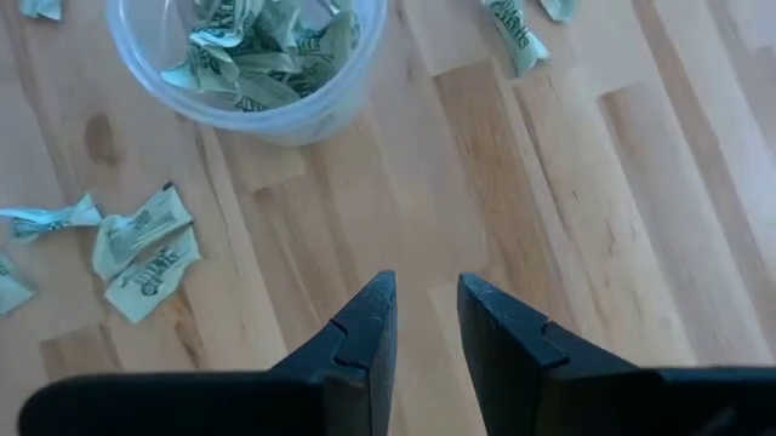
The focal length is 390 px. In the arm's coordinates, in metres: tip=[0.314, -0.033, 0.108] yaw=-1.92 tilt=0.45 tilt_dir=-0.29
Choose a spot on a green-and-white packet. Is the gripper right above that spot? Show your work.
Green-and-white packet: pixel (143, 285)
Going straight down, the gripper lands at: (419, 270)
Error right in the image ≈ -0.157 m
Error up in the image ≈ -0.009 m
Image right, in the arm's axes = (cos(yaw), sin(yaw)) = (cos(-1.92), sin(-1.92)) = (-0.342, -0.940)
Image up, in the arm's axes = (-sin(yaw), cos(yaw)) = (0.940, -0.342)
Move = error right × image right + error up × image up = -0.157 × (-0.342, -0.940) + (-0.009) × (0.940, -0.342) = (0.045, 0.151) m
Target = tip + move = (0.314, -0.033) + (0.045, 0.151) = (0.359, 0.118) m
Length of the move = √(0.045² + 0.151²) = 0.158 m
Lined up (within 0.02 m)? 0.158 ≥ 0.02, so no
